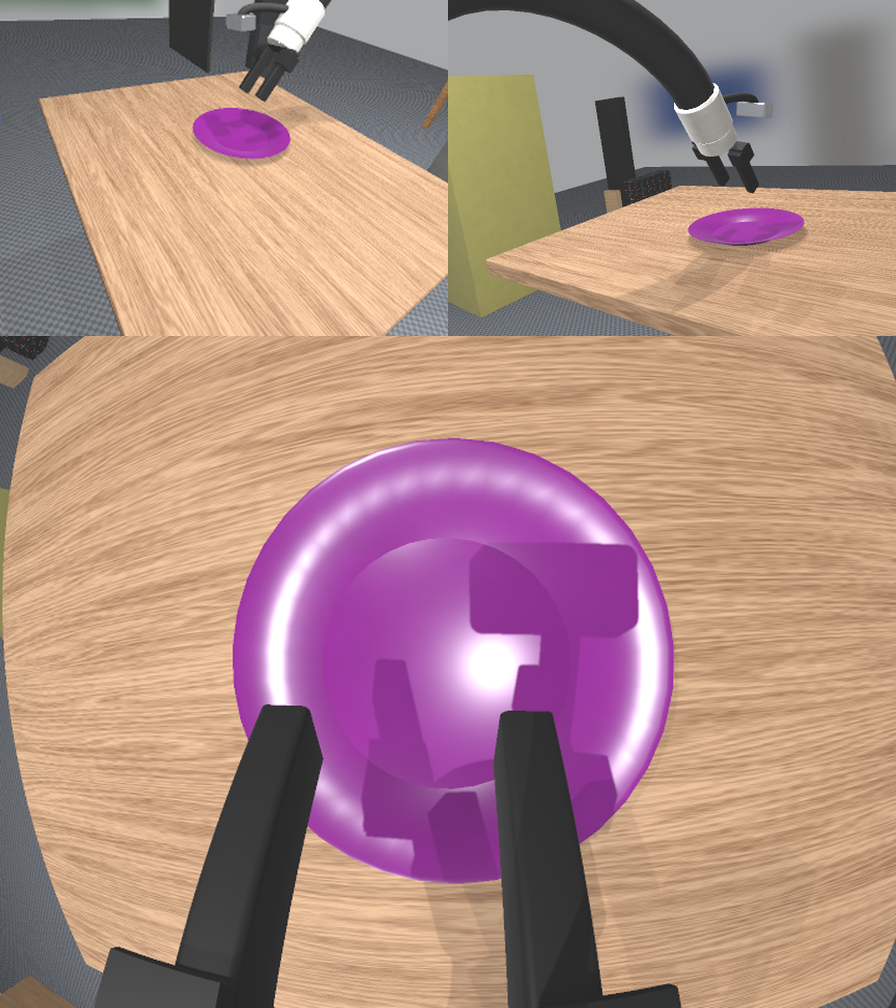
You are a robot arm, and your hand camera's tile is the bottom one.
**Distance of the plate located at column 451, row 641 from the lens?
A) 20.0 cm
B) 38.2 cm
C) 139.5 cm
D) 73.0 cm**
A

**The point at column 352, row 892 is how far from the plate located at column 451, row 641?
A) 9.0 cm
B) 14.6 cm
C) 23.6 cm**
B

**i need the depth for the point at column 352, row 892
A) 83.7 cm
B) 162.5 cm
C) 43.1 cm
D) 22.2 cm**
D

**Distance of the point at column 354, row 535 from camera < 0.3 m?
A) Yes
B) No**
A

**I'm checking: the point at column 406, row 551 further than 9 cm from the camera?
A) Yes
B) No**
A

